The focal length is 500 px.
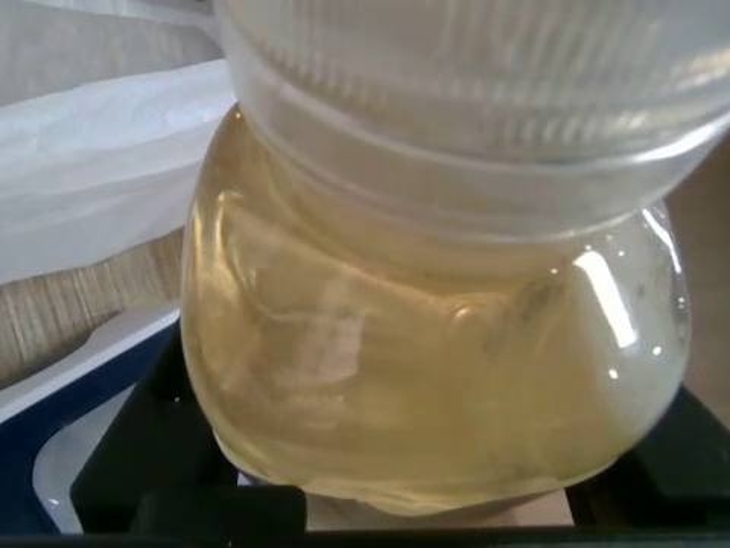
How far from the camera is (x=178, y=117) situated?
15.2 cm

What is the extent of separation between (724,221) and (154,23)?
304 millimetres

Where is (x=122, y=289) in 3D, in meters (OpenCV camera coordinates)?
(-0.113, 0.007, 0.226)

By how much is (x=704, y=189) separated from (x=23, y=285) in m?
0.307

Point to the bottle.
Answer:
[432,306]

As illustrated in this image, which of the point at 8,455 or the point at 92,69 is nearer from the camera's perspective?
the point at 8,455

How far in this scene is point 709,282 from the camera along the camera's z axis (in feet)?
0.832

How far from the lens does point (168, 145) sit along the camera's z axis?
0.503 ft

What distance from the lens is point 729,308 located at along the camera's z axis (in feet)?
0.811

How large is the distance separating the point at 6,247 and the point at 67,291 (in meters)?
0.072

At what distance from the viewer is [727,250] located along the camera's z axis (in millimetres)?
242

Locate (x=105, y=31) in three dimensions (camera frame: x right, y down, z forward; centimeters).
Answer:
(-13.0, -12.1, 24.0)

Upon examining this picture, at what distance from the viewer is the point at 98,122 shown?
13.3cm

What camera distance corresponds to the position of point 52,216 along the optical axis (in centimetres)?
14.2

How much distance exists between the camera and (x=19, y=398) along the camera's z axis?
0.165 metres
